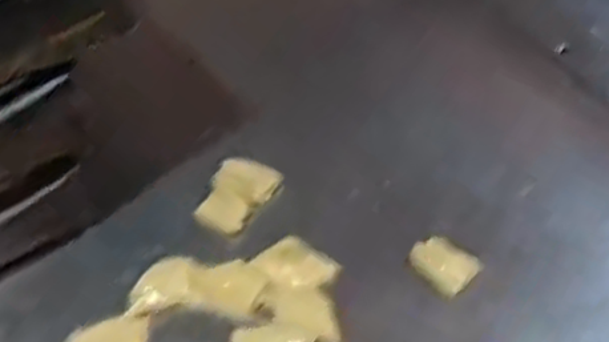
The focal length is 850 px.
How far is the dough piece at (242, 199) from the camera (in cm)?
65.4
